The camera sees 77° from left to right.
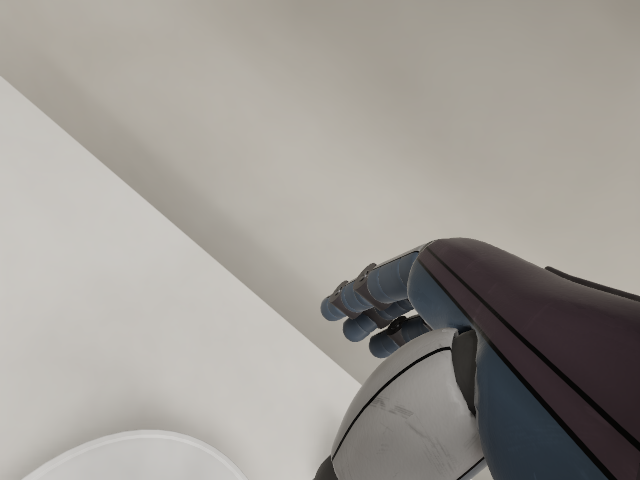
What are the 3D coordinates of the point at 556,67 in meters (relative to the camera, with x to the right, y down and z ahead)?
(0.318, -0.232, 0.542)

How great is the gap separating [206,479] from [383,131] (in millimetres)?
541

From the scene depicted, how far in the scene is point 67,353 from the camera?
472 mm

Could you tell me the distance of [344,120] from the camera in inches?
26.79

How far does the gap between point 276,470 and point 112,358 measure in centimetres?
26.5

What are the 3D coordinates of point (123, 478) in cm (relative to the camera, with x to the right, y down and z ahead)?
(-16.4, 19.9, 33.7)

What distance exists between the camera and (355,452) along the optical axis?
0.077 m

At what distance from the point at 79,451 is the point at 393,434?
35.6 cm

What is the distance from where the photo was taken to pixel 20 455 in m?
0.402

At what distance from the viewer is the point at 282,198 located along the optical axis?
81.3 cm

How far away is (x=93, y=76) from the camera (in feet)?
2.637

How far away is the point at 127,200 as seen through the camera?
0.630m

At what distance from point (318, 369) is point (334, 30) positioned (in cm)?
54.3

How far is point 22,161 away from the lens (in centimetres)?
56.0

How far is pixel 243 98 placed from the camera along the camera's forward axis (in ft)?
2.364

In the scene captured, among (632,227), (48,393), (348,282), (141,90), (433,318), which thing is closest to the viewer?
(433,318)

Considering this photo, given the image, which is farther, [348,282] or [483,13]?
[483,13]

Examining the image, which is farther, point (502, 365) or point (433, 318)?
point (433, 318)

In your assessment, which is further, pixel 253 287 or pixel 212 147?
pixel 253 287

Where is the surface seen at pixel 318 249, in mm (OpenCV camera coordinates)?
(-3, 20, 854)

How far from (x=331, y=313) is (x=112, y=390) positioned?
42.3 centimetres

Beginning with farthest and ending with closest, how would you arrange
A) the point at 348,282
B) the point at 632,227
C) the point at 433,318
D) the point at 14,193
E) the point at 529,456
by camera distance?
the point at 632,227 → the point at 14,193 → the point at 348,282 → the point at 433,318 → the point at 529,456

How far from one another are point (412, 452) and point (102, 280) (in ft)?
1.848
